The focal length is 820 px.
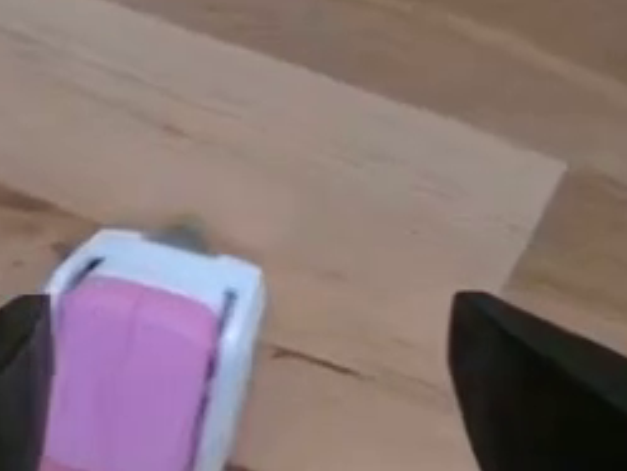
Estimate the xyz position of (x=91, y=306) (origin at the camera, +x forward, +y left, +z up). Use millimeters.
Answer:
(141, 39, -13)

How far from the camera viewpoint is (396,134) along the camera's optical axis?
164 mm

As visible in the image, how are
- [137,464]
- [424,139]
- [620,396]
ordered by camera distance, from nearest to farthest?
[620,396] < [137,464] < [424,139]

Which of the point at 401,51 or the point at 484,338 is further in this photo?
the point at 401,51

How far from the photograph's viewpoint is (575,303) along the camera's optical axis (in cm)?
17.7

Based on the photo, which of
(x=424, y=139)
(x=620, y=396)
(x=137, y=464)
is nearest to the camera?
(x=620, y=396)

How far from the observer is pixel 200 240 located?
17.7 centimetres

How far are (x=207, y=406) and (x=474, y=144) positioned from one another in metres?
0.072

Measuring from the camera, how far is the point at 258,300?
17.3 centimetres

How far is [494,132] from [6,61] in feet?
0.328

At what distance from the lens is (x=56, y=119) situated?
0.548ft

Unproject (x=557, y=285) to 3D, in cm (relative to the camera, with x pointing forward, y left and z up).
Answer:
(17.6, -4.9, -1.0)

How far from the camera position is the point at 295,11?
0.155m

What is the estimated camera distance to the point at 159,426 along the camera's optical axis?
13.9 cm

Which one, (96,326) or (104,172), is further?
(104,172)

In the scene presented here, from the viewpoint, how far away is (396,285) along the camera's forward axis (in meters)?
0.178

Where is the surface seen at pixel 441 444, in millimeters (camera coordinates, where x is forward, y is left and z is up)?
(194, -28, -47)

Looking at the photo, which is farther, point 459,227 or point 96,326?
point 459,227

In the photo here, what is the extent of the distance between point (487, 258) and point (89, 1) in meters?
0.096

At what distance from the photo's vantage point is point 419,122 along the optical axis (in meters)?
0.163

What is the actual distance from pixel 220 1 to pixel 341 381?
0.089m

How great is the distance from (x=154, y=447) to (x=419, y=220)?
70 mm

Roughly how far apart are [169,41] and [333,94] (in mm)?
34
